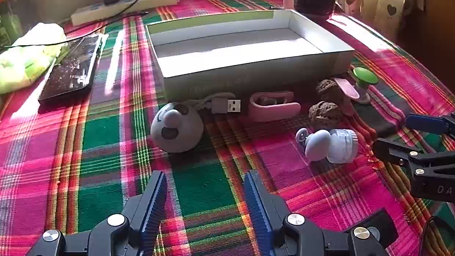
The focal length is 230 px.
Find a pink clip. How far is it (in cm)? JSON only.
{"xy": [273, 105], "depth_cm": 18.8}
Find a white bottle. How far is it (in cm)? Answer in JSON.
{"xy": [334, 144], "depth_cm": 15.2}
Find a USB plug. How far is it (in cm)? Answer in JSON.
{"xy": [226, 104], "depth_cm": 20.2}
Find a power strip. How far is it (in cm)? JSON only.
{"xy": [95, 11], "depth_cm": 43.5}
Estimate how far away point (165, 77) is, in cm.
18.4
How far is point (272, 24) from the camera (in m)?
0.342
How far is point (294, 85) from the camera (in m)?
0.235
